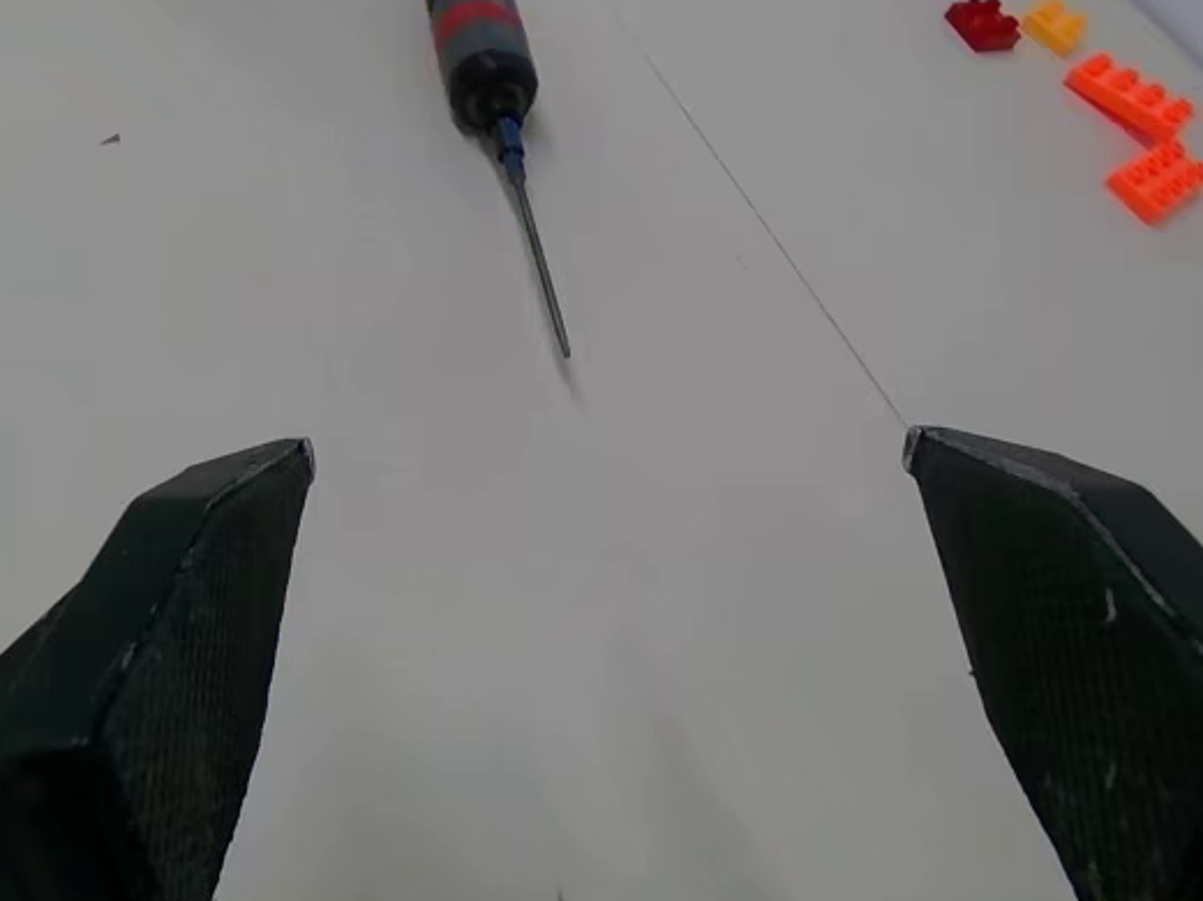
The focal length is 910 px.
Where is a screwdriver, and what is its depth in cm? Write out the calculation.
Position in the image: (490, 79)
Edge pixels: (454, 108), (537, 87)
Size in the image = sqrt((537 - 454)^2 + (108 - 87)^2) = 86 px
True size: about 3.2 cm
Distance = focal length * true size / size in the image = 910 * 3.2 / 86 = 33.9 cm
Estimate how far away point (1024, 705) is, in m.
0.08
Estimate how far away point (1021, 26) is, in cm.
52.6
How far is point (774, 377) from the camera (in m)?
0.32
